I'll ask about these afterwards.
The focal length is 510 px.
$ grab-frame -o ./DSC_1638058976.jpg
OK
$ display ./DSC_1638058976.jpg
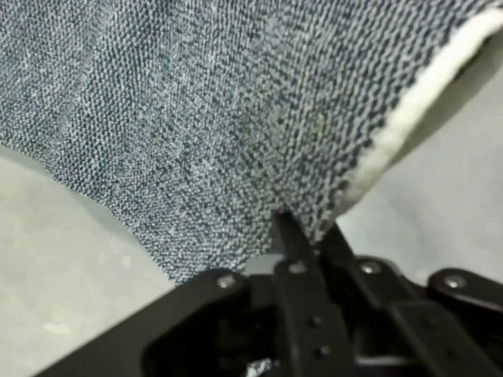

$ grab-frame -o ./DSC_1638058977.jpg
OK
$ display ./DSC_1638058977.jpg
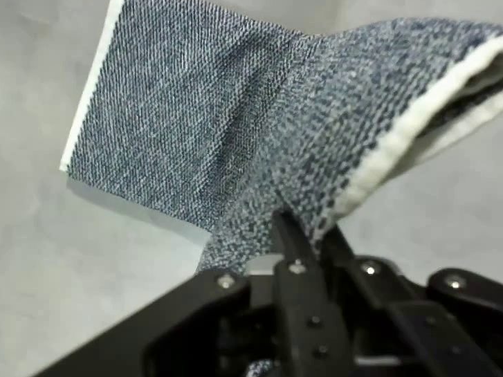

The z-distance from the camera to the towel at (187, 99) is 39.4 centimetres.
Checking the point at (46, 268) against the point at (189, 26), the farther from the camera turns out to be the point at (46, 268).
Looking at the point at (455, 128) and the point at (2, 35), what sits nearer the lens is the point at (455, 128).
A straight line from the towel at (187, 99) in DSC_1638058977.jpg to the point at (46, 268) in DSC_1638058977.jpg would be 21.8 centimetres long.
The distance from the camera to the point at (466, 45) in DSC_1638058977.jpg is 14.0 centimetres.
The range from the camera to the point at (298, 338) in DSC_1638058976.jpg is 9.4 centimetres.
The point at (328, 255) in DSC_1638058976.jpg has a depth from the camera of 14.5 centimetres.
